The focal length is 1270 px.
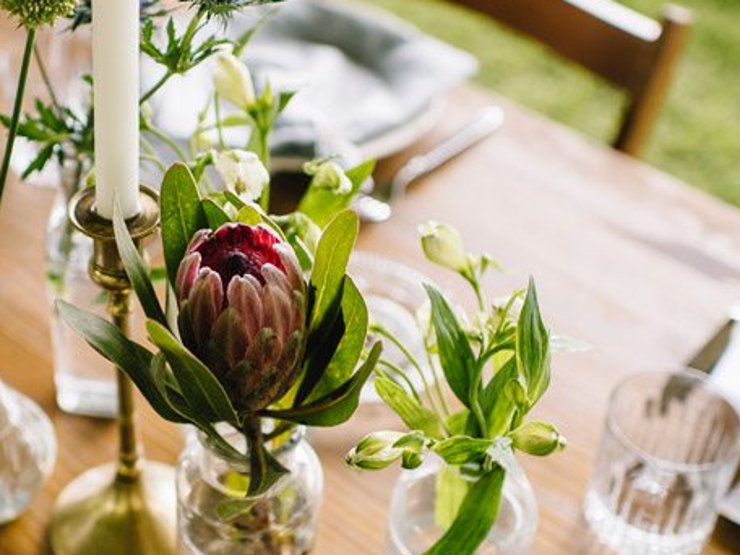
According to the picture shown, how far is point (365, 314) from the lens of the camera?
0.68 m

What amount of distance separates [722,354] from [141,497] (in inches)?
19.7

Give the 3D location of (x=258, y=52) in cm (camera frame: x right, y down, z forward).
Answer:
(-12, -23, 132)

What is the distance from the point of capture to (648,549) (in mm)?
974

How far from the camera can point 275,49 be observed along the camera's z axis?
52.9 inches

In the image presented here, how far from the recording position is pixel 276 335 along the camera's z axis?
64 cm

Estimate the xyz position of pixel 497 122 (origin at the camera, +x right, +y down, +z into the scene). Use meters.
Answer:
(0.13, -0.16, 1.37)

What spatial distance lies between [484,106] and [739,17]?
1.75 meters

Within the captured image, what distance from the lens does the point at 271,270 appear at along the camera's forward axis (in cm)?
63

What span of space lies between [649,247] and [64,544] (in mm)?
639

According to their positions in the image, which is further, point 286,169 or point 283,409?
point 286,169

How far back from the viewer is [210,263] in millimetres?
633

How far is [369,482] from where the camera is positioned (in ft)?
3.31

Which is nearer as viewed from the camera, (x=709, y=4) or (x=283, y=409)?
(x=283, y=409)

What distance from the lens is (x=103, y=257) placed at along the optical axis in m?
0.73

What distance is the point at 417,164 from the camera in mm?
1293

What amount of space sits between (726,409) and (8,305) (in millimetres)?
614

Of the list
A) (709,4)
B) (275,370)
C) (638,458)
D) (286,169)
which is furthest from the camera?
(709,4)

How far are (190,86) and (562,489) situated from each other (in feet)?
1.76

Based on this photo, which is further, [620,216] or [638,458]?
[620,216]

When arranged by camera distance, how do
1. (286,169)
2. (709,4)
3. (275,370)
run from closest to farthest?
(275,370) → (286,169) → (709,4)

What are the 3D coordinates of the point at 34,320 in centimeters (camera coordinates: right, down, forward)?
(-30, 4, 110)

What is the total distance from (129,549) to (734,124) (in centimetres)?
211
